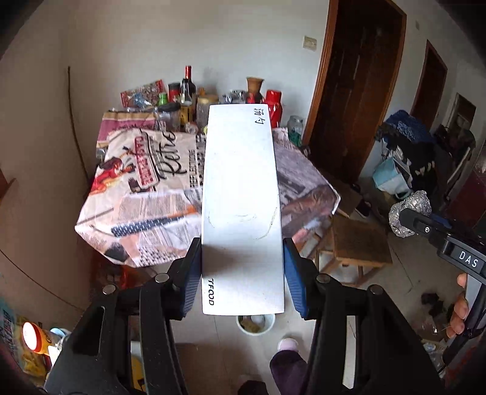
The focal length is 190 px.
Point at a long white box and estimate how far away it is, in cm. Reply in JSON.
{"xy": [241, 194], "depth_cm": 11.8}
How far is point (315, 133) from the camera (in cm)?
200.9
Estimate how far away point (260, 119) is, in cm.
13.1
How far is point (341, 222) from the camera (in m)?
0.813
